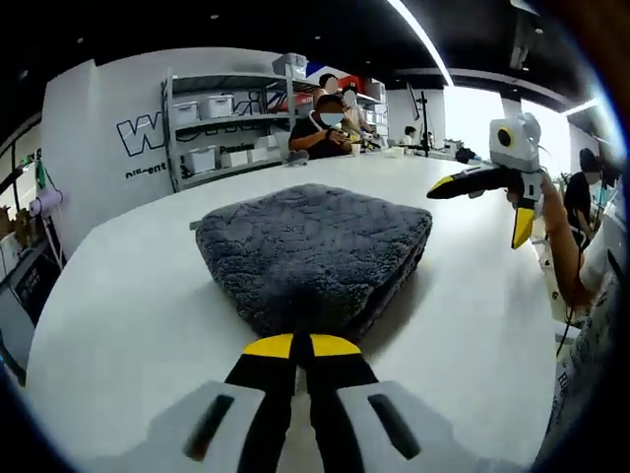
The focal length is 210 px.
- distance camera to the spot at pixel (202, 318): 17 cm
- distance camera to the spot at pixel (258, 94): 248 cm
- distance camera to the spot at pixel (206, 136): 217 cm
